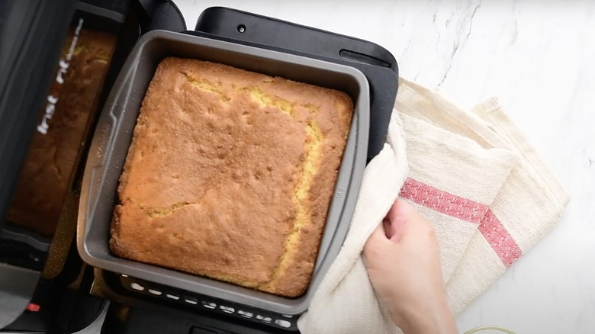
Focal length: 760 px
1. Point [509, 24] to the square baking pan near [120, 140], how far (cm)?
44.4 centimetres
2. please estimate depth for the square baking pan
Answer in cm.
70.3 centimetres
3. From the camera, how far is the baked cornbread loaf near [231, 176] (cm)?
69.5 centimetres
